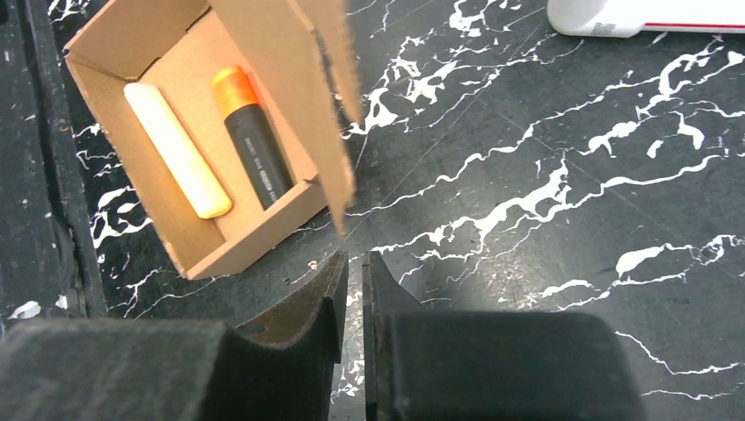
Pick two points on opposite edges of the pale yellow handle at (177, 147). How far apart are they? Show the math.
True size ≈ 2.3 cm
Edge pixels: (162, 157), (191, 139)
Apparent size = sqrt((191 - 162)^2 + (157 - 139)^2) = 34 px
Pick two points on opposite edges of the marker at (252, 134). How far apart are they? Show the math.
True size ≈ 2.6 cm
Edge pixels: (234, 143), (270, 127)
Apparent size = sqrt((270 - 234)^2 + (143 - 127)^2) = 39 px
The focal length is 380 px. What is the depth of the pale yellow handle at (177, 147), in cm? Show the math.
Distance = focal length * true size / apparent size = 380 * 2.3 / 34 = 25.7 cm
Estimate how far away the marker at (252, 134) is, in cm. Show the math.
Distance = focal length * true size / apparent size = 380 * 2.6 / 39 = 25.3 cm
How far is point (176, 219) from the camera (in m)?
0.239
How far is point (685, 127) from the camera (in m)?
0.212
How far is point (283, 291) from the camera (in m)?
0.250
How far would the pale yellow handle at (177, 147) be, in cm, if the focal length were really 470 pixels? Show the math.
Distance = focal length * true size / apparent size = 470 * 2.3 / 34 = 31.8 cm
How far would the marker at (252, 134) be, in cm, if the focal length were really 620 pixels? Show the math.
Distance = focal length * true size / apparent size = 620 * 2.6 / 39 = 41.3 cm
